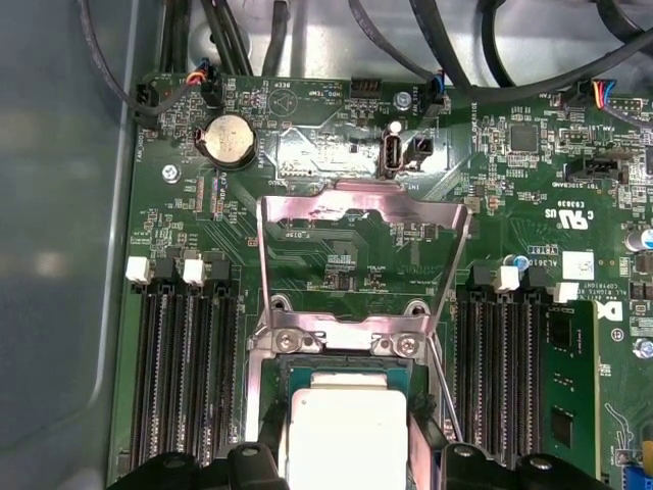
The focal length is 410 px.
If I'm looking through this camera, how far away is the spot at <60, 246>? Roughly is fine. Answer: Approx. 5 inches
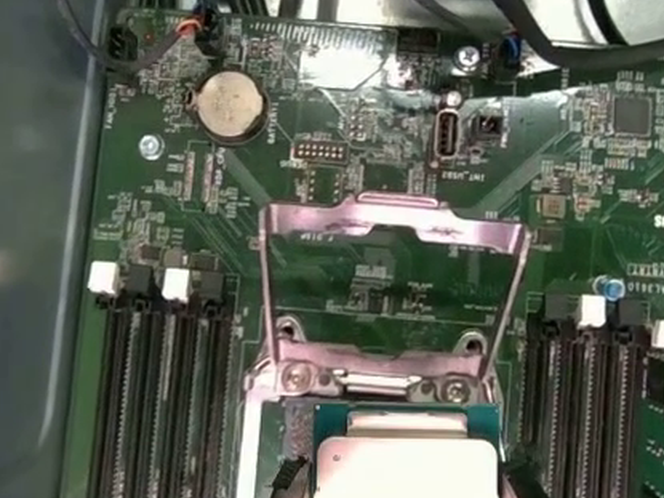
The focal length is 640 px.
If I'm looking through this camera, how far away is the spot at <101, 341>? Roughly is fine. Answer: Approx. 8 inches
